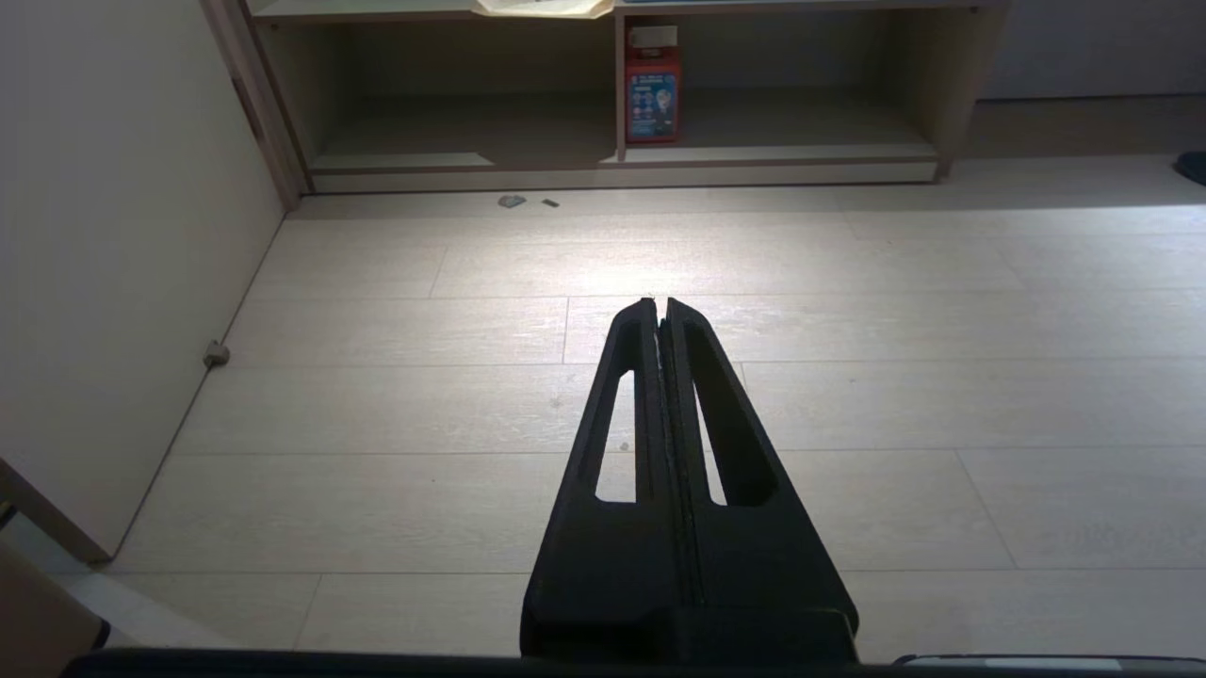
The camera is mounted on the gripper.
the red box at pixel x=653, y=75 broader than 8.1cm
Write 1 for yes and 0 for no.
1
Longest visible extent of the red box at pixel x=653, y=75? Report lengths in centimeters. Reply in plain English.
I make the red box at pixel x=653, y=75 about 22.0cm.
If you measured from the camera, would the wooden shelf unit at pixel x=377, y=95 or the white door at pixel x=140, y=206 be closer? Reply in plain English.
Looks like the white door.
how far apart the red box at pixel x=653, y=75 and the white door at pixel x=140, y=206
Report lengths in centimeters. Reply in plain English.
Somewhere around 108.1cm.
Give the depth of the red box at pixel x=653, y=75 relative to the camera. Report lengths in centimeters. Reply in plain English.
About 147.1cm.
